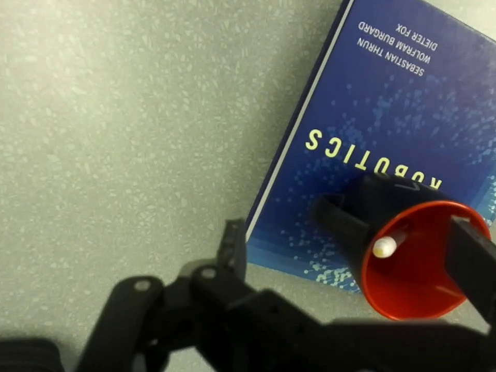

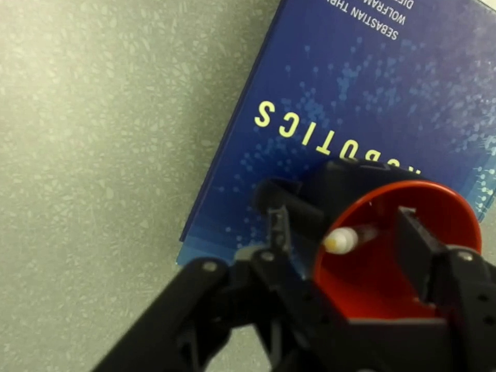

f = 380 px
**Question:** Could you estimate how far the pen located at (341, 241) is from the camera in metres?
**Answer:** 0.158 meters

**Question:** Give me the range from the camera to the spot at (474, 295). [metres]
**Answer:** 0.093 meters

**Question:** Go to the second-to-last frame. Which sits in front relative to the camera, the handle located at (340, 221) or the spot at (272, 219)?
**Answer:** The handle located at (340, 221)

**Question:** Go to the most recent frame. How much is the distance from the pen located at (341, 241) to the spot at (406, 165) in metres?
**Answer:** 0.129 meters

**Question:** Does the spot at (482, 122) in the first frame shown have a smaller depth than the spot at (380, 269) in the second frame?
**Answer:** No

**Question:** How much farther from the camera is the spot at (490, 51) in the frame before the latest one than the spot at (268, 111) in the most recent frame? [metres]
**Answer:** 0.043 meters

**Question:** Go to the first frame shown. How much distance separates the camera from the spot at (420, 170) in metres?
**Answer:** 0.304 meters

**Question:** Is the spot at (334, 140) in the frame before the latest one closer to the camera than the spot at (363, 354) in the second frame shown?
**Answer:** No

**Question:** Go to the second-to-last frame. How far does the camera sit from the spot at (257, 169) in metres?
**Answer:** 0.327 meters

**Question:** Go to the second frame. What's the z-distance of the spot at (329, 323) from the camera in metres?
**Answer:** 0.086 meters

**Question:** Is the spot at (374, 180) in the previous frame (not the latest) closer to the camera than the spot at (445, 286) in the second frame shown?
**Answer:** No

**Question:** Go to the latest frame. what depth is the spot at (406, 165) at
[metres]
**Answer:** 0.258 meters

